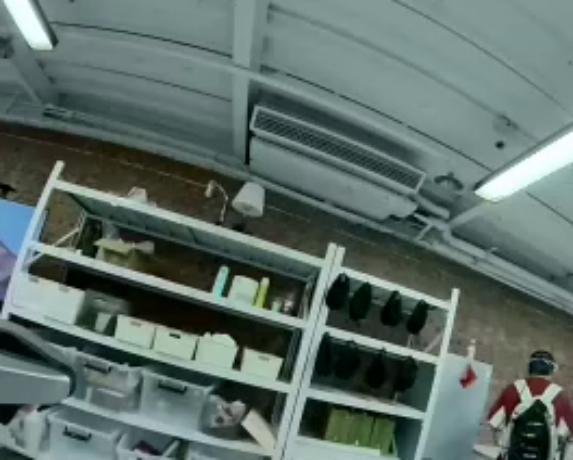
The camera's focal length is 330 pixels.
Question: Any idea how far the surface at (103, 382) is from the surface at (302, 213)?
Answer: 2.06 m

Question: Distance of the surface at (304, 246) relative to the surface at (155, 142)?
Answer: 1.60 m

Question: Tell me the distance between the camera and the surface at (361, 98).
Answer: 2.21 m

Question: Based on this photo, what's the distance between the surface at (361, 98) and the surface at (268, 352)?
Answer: 2.00 m

